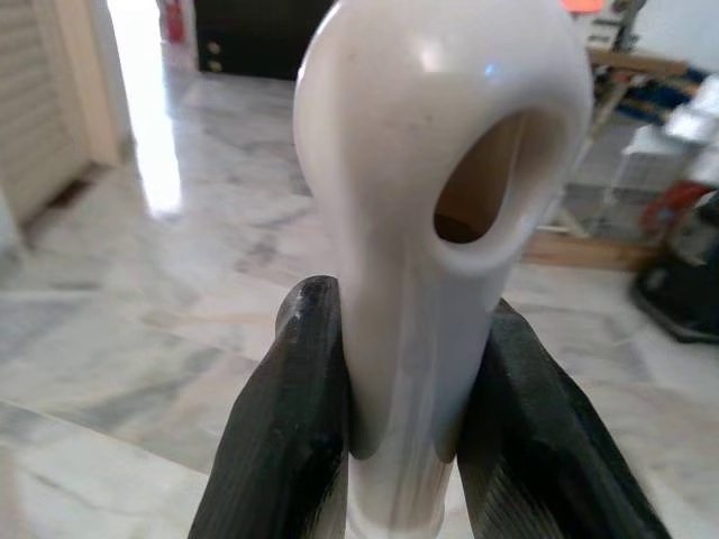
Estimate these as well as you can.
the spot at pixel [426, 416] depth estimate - 68 mm
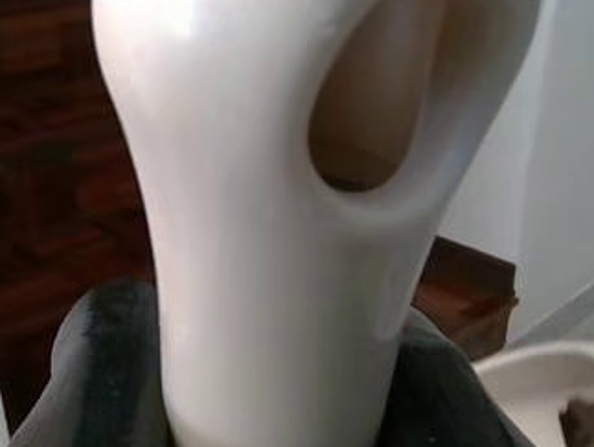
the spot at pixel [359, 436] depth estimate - 65 mm
